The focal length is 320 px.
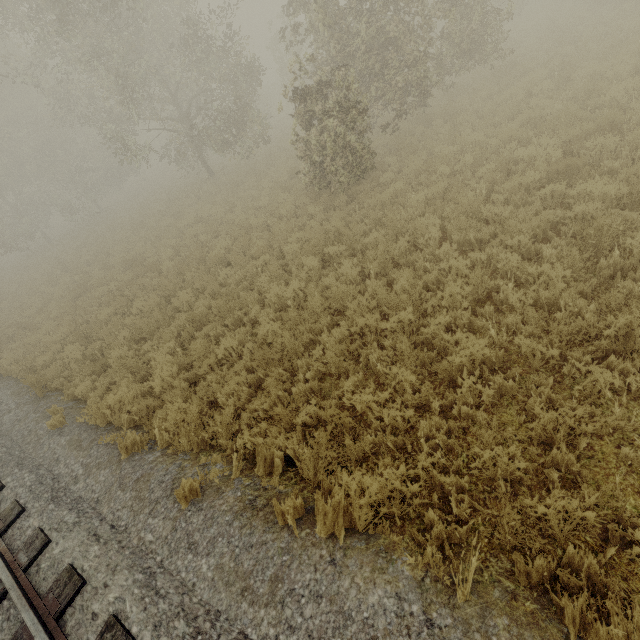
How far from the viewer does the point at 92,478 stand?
5547 millimetres

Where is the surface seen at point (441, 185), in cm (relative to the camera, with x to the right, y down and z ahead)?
(315, -349, 830)

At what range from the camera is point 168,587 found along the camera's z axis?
370 centimetres

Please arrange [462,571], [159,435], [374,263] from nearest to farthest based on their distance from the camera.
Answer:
1. [462,571]
2. [159,435]
3. [374,263]

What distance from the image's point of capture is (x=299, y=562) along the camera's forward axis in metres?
3.43

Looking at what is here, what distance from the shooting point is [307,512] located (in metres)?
3.96

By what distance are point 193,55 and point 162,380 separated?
17515 millimetres

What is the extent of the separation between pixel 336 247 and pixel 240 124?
48.3 ft

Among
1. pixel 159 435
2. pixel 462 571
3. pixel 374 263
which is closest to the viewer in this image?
pixel 462 571

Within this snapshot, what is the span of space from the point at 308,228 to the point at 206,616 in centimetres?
840

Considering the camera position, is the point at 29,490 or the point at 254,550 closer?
the point at 254,550

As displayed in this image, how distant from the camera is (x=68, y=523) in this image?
192 inches

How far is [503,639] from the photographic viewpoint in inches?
100.0

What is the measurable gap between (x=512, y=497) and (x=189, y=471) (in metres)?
4.44

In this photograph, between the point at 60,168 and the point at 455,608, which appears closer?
the point at 455,608

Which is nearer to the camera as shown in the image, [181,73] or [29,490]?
[29,490]

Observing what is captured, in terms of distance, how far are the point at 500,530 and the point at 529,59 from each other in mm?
19126

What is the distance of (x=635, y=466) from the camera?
11.0 feet

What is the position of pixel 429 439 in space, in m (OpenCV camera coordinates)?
(1.46, 1.59, 4.27)

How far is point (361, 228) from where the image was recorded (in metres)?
9.00

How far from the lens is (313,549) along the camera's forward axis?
138 inches

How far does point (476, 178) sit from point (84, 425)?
11140mm

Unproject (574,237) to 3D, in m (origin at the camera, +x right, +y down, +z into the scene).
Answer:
(4.77, -1.55, 6.00)
